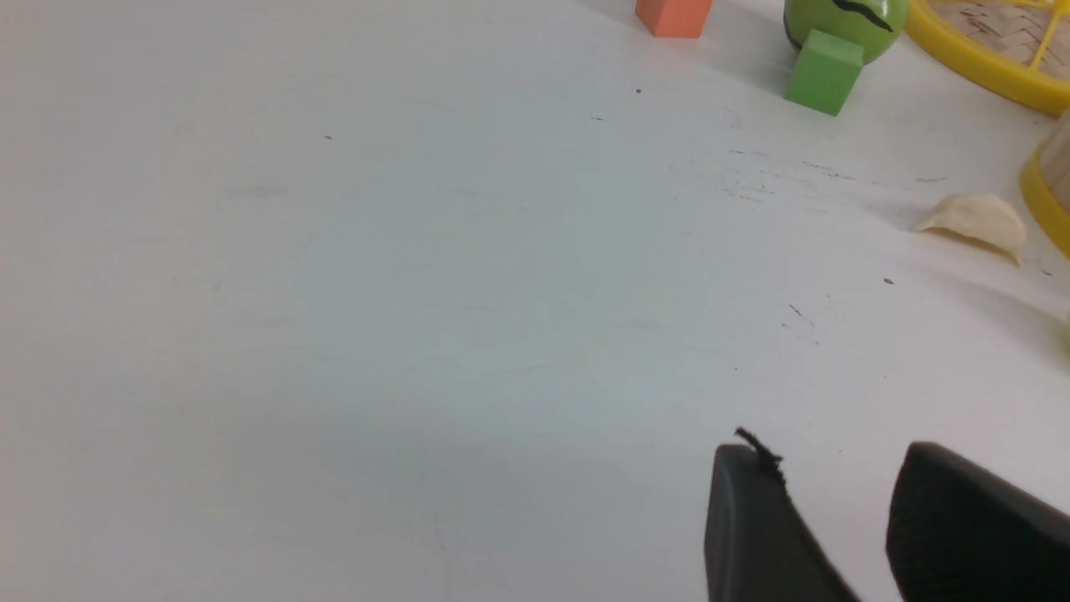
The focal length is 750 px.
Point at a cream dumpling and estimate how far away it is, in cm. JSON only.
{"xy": [975, 220], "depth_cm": 39.4}
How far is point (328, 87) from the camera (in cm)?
38.6
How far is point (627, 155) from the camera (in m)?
0.395
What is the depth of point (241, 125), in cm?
34.7
